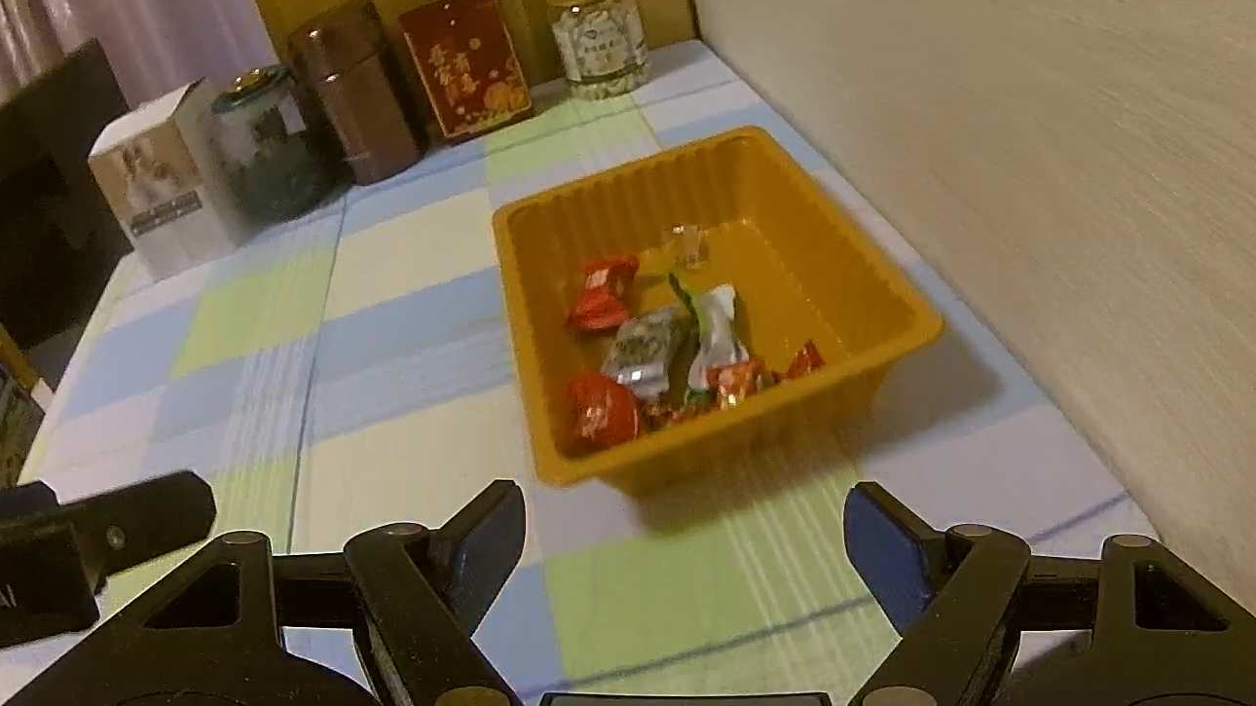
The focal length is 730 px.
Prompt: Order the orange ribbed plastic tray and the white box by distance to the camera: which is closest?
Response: the orange ribbed plastic tray

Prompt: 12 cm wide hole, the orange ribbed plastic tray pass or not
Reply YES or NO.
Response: NO

